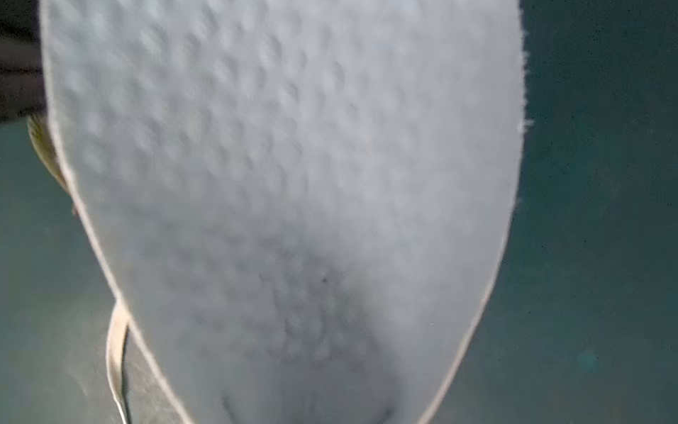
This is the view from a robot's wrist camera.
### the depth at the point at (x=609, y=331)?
about 26.8 centimetres

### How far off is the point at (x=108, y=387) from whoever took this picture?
about 29.0 centimetres

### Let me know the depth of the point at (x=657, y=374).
about 26.6 centimetres

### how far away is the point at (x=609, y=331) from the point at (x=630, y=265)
about 3.4 centimetres

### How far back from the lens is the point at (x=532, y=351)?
about 27.1 centimetres

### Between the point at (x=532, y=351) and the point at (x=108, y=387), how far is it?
about 26.2 centimetres

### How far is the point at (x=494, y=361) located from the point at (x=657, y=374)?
about 8.2 centimetres

